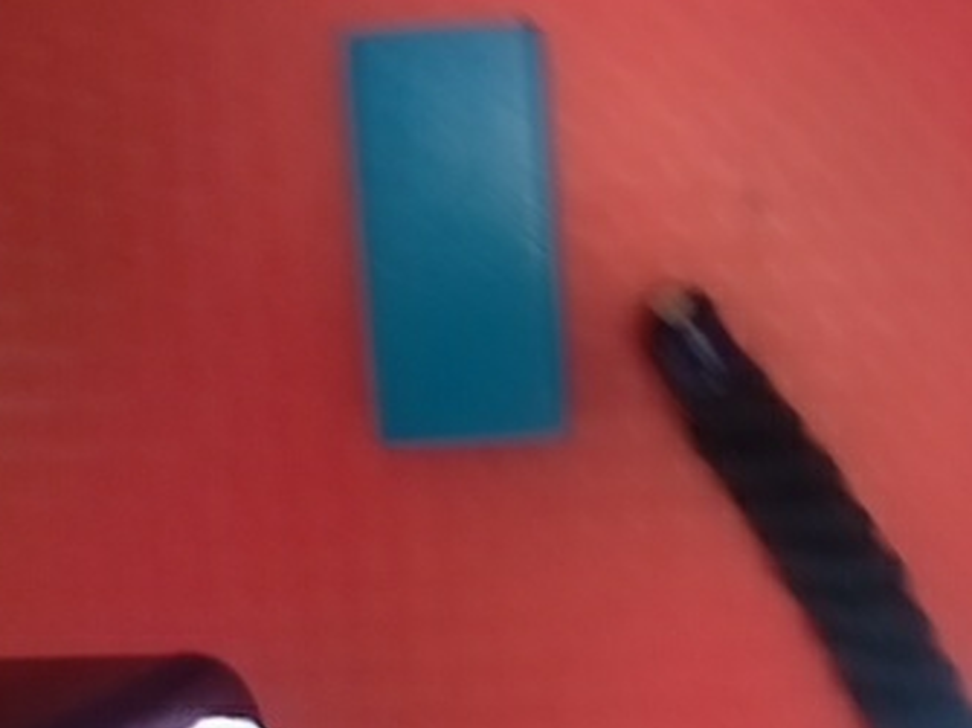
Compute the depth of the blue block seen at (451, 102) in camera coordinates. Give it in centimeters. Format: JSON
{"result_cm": 17.0}
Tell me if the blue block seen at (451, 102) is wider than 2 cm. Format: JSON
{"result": true}
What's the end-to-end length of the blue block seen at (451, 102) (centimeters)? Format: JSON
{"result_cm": 7.4}
